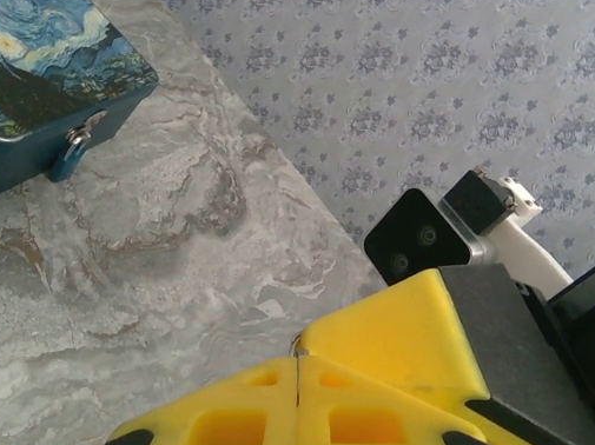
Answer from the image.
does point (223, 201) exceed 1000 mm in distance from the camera No
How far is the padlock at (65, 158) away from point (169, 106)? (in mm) Approx. 206 mm
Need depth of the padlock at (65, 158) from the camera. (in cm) Approx. 32.0 cm
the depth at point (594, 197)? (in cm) Approx. 53.4 cm
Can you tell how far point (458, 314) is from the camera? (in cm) Approx. 10.3 cm
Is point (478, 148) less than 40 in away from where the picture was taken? Yes
